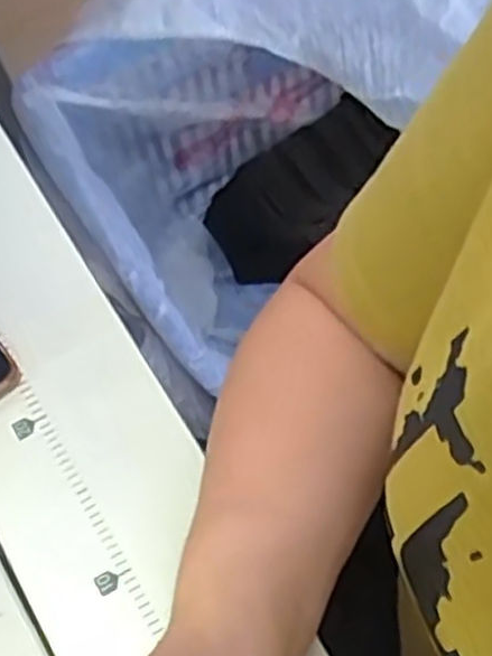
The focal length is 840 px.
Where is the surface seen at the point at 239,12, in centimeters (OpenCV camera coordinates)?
(-0.6, -27.9, 82.9)

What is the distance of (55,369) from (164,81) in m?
0.495

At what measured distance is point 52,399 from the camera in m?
0.456

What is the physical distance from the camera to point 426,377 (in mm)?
274

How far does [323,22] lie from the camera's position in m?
0.820

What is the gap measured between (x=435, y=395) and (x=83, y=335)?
270 mm

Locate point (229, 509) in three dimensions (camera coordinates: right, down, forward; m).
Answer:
(-0.006, 0.064, 0.287)

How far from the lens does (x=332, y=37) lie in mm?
822

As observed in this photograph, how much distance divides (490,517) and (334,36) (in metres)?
0.658

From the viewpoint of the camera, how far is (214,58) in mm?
900

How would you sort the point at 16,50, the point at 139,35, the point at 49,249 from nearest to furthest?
the point at 49,249, the point at 139,35, the point at 16,50

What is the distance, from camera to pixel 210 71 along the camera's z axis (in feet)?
2.979

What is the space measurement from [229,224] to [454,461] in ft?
2.477

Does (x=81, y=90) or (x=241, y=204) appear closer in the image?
(x=81, y=90)

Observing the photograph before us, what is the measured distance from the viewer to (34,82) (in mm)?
794

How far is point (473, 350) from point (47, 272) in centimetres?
32.7

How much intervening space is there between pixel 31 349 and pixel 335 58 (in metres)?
0.476

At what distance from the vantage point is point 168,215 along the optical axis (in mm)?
1036

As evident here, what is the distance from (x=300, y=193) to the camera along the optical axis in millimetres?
1001

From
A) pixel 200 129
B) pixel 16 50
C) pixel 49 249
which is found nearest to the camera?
pixel 49 249

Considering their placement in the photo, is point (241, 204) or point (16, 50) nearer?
point (241, 204)

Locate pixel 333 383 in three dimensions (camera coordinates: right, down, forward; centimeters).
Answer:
(3.7, 2.5, 35.4)
